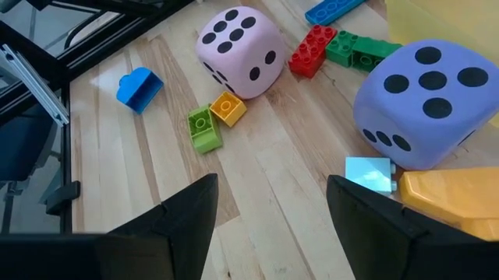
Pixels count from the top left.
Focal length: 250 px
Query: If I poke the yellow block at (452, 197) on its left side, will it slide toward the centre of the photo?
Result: No.
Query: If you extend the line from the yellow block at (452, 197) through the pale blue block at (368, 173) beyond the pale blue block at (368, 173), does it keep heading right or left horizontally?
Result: Left.
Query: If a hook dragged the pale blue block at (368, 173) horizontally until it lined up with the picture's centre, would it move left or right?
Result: Left.
